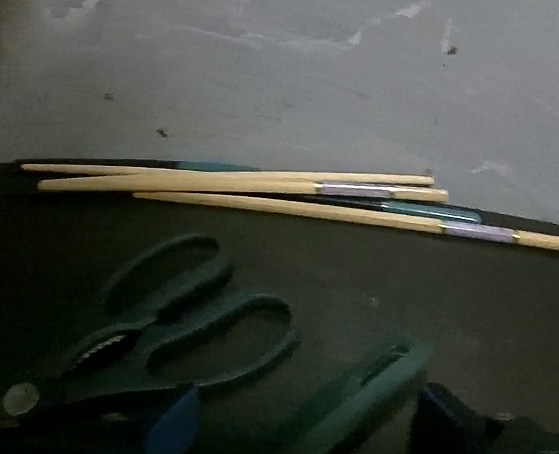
point 324,254 vs point 157,2 nearer: Point 324,254
point 28,240 depth estimate: 23 cm
foreground pick, point 556,192 vs point 285,341: Point 285,341
